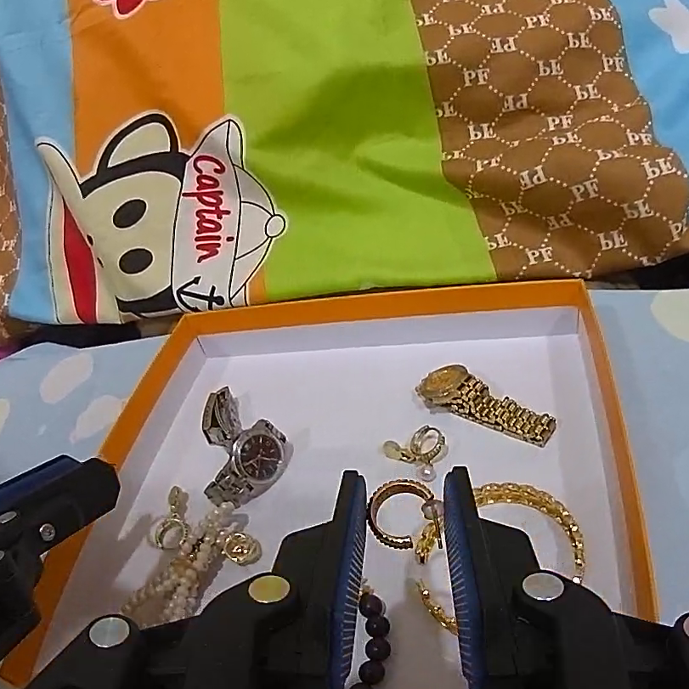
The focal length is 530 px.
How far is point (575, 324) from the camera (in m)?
0.237
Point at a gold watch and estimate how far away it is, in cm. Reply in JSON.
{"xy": [448, 387], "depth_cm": 22.0}
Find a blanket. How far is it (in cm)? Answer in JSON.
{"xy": [89, 53], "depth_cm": 31.2}
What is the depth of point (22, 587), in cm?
8.1
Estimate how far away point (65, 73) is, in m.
0.312
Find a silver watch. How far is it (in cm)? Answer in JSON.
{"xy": [259, 453], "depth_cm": 20.7}
